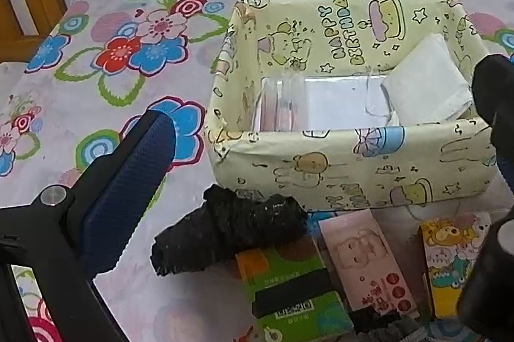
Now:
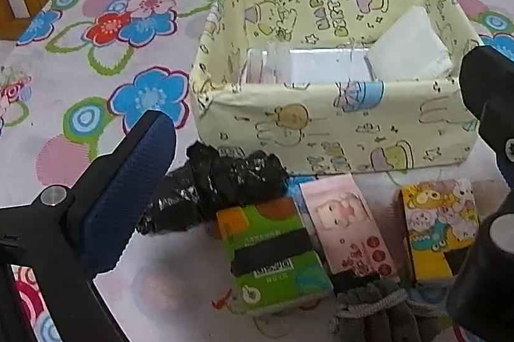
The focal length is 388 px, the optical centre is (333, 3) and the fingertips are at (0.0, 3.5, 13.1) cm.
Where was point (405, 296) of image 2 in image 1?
[425, 334]
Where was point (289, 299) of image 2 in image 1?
[311, 339]
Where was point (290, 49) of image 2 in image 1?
[306, 78]
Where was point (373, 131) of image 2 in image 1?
[393, 172]
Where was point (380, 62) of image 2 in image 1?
[398, 94]
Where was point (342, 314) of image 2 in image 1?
out of view
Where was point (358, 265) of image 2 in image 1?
[378, 302]
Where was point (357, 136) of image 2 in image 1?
[377, 176]
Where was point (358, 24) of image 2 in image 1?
[374, 52]
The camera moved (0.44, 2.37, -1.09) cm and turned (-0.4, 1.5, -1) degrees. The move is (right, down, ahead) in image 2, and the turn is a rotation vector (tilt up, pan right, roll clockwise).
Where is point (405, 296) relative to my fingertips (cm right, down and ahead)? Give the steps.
Same point in image 1: (425, 334)
Lens distortion: too large to triangulate
Estimated depth ≈ 16.8 cm
Right of the camera ≈ 4.0 cm
Down from the camera ≈ 16.4 cm
Offset = (right, down, depth) − fingertips = (4.0, 16.4, 16.8) − (0.0, 3.5, 13.1) = (4.0, 12.9, 3.7) cm
Would closing now pinch that exact spot? no
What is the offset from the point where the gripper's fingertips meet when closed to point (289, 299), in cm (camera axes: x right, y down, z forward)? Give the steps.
Same point in image 1: (311, 339)
Lens distortion: too large to triangulate
Estimated depth ≈ 17.1 cm
Right of the camera ≈ -2.5 cm
Down from the camera ≈ 16.7 cm
Offset = (right, down, depth) − fingertips = (-2.5, 16.7, 17.1) − (0.0, 3.5, 13.1) = (-2.5, 13.2, 4.0) cm
Would closing now pinch that exact spot? no
